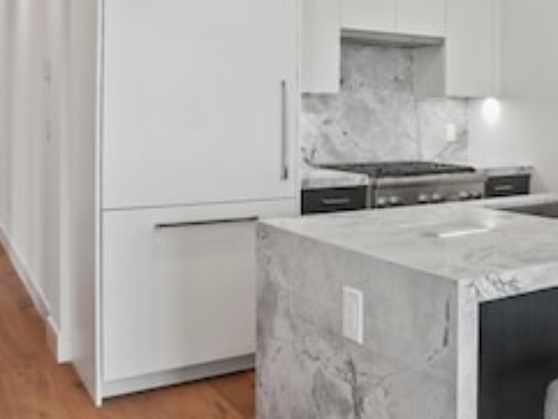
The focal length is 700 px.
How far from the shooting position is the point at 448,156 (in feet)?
15.6

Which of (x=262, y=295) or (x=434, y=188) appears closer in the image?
(x=262, y=295)

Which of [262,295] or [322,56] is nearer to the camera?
[262,295]

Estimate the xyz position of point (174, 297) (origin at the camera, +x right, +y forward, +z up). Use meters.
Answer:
(-0.44, 3.35, -0.37)

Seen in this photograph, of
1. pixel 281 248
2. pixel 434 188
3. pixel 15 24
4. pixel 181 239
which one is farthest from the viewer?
pixel 15 24

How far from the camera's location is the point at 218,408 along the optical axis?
3186 mm

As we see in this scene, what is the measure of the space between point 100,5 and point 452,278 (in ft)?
7.17

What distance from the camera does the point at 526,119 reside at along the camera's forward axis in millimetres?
4241

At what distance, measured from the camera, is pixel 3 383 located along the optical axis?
3.57 meters

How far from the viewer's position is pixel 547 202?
2.52 meters

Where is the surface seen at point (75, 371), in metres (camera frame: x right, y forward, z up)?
(-0.92, 3.66, -0.73)

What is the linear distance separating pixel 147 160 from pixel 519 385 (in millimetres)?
1924

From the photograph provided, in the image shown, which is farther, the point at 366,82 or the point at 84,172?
the point at 366,82

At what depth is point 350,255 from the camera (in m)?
1.73

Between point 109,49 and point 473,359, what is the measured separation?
2.17 meters

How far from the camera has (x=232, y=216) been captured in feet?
11.1

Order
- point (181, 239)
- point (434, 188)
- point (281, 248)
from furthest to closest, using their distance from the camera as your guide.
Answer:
point (434, 188)
point (181, 239)
point (281, 248)

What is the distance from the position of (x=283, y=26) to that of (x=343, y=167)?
1.16 m

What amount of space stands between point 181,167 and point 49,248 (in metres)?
1.28

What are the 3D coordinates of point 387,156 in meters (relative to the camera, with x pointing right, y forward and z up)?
(0.73, 4.60, 0.36)

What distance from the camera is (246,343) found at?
139 inches

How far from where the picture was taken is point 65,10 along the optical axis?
12.0 ft

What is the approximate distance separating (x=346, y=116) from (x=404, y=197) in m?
0.81
